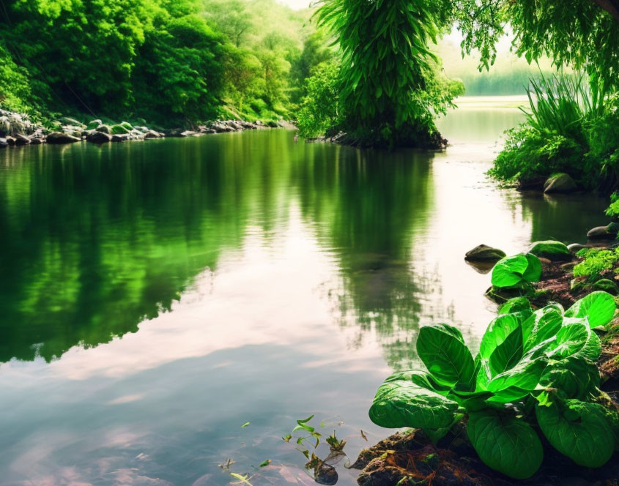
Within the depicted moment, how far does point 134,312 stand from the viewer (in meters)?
6.39

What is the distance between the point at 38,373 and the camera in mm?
4914

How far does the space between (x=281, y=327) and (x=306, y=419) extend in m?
1.83

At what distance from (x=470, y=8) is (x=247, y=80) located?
66094 millimetres

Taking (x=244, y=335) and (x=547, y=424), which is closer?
(x=547, y=424)

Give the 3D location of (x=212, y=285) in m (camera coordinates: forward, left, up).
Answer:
(7.33, 1.03, -0.45)

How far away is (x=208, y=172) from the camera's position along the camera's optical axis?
2017cm

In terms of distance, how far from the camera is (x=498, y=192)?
1483 centimetres

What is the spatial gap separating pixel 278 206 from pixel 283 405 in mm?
9155

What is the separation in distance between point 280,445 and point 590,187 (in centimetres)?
1213

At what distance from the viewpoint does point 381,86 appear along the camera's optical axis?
218 inches

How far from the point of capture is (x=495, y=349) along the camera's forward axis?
3.80 meters

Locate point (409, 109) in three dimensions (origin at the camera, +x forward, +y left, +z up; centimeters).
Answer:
(559, -82, 110)

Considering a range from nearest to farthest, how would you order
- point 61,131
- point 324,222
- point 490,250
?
point 490,250, point 324,222, point 61,131

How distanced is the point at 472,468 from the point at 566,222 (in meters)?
8.22

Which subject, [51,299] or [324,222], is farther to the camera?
[324,222]

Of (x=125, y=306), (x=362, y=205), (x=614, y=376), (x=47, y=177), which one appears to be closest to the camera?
(x=614, y=376)

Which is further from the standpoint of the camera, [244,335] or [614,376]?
[244,335]

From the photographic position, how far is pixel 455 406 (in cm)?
361

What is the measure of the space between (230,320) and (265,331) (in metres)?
0.46

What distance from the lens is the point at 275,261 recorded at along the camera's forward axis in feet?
27.7

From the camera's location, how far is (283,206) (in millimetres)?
13274

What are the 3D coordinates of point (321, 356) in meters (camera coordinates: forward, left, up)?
(5.16, -0.09, -0.85)
